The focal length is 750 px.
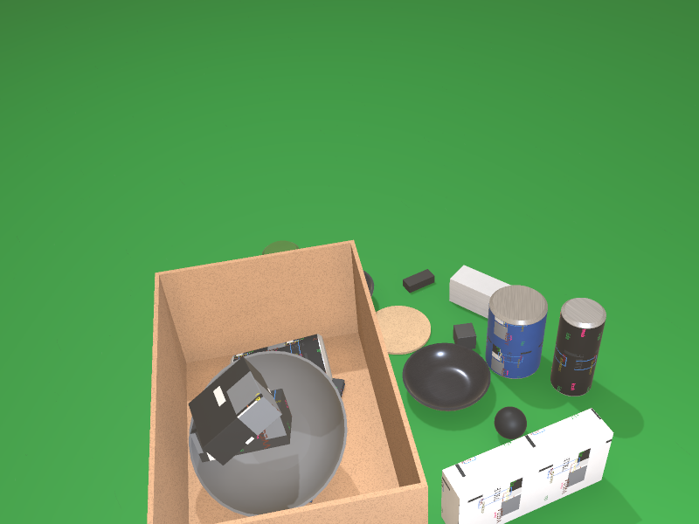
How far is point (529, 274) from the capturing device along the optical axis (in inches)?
45.74

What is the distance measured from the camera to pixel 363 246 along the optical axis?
1242mm

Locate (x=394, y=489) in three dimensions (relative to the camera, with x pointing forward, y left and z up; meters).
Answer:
(0.696, -0.042, -0.212)

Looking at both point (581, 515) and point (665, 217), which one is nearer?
point (581, 515)

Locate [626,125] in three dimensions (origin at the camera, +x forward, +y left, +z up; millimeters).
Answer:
(1475, -547, 269)

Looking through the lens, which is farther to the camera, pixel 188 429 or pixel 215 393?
pixel 188 429

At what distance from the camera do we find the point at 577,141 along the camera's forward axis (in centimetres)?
144.4

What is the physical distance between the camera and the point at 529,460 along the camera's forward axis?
2.625 ft

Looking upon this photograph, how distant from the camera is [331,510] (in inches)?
27.27

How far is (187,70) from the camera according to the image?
1800mm

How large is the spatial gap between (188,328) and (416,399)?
32.5 cm

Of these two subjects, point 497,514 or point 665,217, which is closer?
point 497,514

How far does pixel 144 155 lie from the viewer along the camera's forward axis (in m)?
1.511

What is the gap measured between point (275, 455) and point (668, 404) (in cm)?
50.2

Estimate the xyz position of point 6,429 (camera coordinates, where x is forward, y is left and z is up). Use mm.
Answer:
(999, 458, -223)

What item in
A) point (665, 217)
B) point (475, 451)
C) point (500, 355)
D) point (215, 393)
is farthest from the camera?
point (665, 217)

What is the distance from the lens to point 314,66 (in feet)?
5.800

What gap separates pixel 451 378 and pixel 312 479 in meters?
0.245

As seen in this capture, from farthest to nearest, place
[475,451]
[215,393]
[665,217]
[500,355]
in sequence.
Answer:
1. [665,217]
2. [500,355]
3. [475,451]
4. [215,393]

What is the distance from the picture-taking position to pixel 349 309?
1.056 meters

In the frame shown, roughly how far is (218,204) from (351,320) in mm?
424

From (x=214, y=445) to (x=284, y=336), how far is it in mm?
317

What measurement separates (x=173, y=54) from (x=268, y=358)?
1212 millimetres
